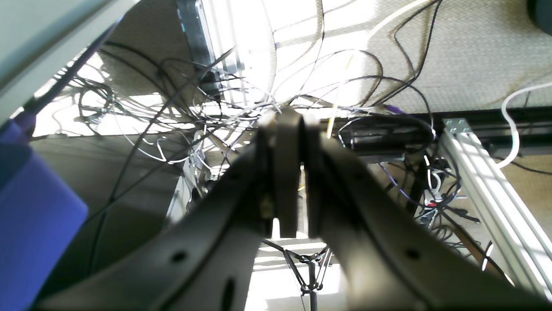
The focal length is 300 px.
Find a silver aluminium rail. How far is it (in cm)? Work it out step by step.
Location: (497, 197)
Endpoints: (497, 248), (537, 222)
Size in the image = √((537 − 497)² + (248 − 222)²) = 48 px
Physical size ≈ 8.8 cm
Depth = focal length × physical size / size in the image = 300 × 8.8 / 48 = 55.0 cm
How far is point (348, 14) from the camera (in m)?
0.577
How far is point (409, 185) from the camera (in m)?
0.852
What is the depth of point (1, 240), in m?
0.103
